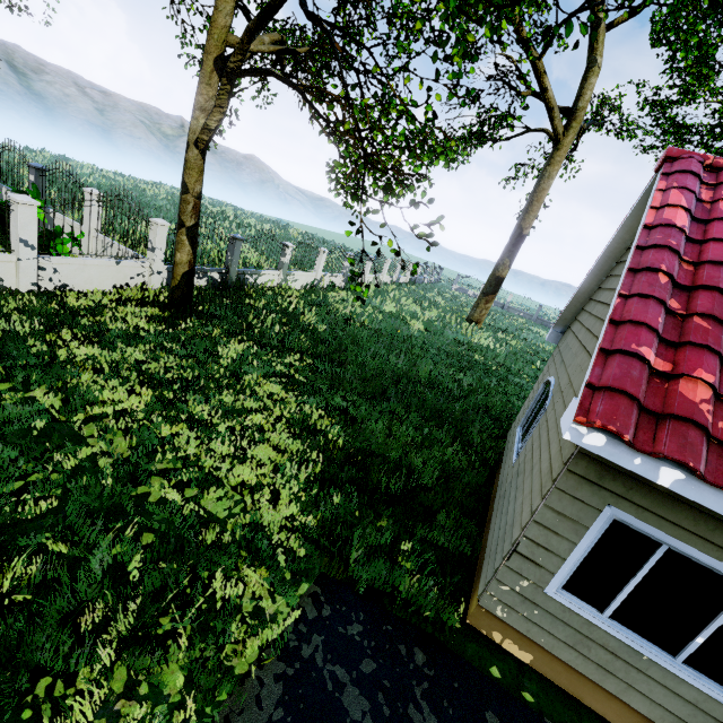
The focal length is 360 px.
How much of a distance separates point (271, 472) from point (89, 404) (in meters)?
3.28

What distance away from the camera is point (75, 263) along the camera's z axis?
31.4ft

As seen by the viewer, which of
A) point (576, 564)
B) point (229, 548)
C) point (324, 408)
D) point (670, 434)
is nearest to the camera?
point (670, 434)

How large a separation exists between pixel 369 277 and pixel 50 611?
25.0m

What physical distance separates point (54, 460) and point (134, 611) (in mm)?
2579

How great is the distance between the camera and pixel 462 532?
6.43 m

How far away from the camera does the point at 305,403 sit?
331 inches

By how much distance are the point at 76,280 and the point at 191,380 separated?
17.6 feet

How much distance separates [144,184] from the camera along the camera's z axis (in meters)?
37.1

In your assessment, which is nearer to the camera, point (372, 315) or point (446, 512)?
point (446, 512)

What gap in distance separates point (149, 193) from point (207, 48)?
30.0 m

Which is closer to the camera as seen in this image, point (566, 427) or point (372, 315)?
point (566, 427)

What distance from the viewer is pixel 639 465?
3229 millimetres

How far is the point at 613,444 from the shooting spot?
3.28 m

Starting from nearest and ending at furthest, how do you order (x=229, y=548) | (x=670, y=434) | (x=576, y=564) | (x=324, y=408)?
(x=670, y=434), (x=576, y=564), (x=229, y=548), (x=324, y=408)

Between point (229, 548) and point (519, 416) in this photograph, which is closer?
point (229, 548)

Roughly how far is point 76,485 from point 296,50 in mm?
10098

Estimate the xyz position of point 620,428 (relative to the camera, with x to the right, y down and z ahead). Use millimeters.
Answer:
(2280, 591, 3180)

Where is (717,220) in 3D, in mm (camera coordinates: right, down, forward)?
(4367, -1723, 4430)

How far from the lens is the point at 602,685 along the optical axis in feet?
13.9

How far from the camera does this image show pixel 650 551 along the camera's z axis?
3803 mm

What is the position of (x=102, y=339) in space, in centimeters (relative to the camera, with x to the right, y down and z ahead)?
(-563, -48, 786)

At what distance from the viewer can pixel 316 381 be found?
31.2 feet
